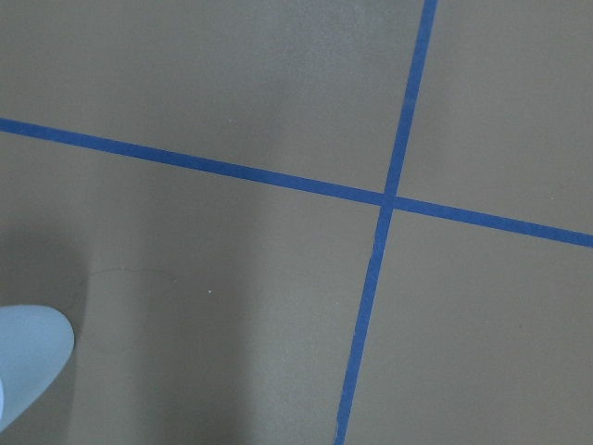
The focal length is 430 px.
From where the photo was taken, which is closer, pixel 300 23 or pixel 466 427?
pixel 300 23

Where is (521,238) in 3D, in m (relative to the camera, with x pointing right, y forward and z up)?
(0.181, 0.345, -0.014)

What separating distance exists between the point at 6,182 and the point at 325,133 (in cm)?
25.2

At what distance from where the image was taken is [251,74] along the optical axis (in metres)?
0.33

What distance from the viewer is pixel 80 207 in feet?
1.10

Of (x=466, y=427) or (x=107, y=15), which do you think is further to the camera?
(x=466, y=427)

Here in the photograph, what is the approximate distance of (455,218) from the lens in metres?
0.34

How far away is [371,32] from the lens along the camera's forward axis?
1.087ft

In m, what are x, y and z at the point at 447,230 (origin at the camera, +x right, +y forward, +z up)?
(0.121, 0.343, -0.008)

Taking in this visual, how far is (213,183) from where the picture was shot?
337 mm

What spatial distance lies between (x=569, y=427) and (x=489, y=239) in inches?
6.88

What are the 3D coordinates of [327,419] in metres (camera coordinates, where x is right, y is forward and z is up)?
(0.025, 0.352, -0.164)

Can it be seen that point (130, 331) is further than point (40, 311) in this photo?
Yes

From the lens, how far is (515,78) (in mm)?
336

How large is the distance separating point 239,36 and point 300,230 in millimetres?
157

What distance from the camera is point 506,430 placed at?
35.5 cm

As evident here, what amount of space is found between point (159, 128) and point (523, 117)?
0.29 m

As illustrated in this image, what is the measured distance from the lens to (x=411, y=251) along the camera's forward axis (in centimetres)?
34.4

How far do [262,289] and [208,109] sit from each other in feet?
0.49

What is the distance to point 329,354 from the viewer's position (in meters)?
0.35

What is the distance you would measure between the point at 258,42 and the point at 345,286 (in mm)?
203
